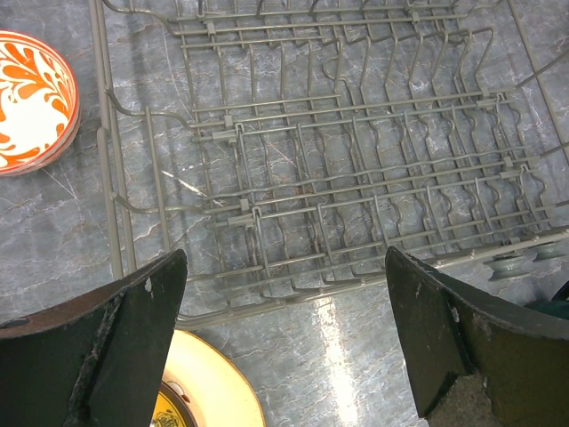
Are my finger tips less than 10 centimeters off from the tan plate at (220, 399)? True or false? Answer: False
